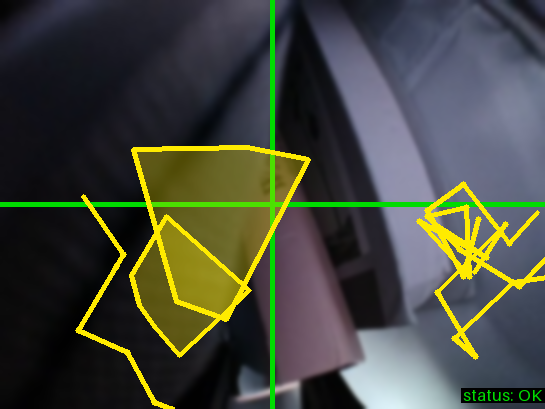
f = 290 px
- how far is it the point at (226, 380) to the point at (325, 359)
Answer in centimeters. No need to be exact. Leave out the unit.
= 3
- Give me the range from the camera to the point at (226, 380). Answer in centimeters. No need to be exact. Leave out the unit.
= 8
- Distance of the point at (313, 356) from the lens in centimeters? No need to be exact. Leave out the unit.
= 7
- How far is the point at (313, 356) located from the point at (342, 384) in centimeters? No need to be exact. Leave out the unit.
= 1
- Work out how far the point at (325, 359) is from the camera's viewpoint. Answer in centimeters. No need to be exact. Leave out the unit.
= 7
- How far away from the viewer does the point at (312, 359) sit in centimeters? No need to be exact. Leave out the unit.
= 7
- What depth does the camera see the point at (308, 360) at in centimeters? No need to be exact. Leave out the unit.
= 7
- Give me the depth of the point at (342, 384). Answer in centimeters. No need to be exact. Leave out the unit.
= 6
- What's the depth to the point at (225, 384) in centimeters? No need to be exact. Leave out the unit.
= 8
